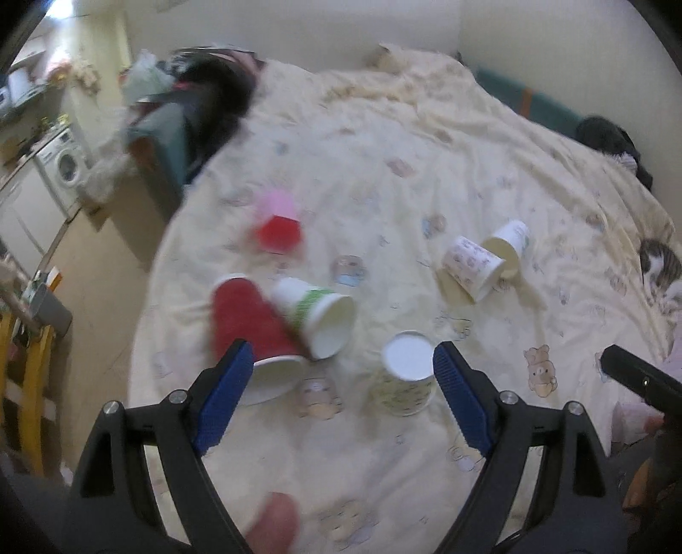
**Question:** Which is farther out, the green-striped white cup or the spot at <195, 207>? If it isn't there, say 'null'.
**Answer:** The spot at <195, 207> is further.

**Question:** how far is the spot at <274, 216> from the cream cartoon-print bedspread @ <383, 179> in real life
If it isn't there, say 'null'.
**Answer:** Around 249 millimetres.

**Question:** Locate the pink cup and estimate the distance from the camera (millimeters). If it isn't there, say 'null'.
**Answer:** <277, 225>, 341 millimetres

